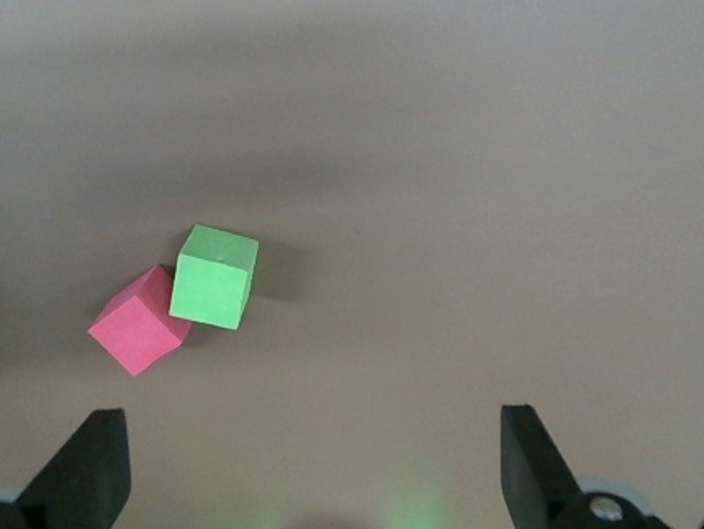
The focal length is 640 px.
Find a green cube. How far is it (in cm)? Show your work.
Location: (216, 261)
Opposite edges: (202, 321), (223, 232)
Size in the image = √((223 - 202)² + (321 - 232)²) = 91 px
Physical size ≈ 7.9 cm
Distance from the camera = focal length × physical size / size in the image = 640 × 7.9 / 91 = 55.6 cm
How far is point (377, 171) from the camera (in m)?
0.553
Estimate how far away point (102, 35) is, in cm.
52.0
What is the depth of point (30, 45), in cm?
52.4
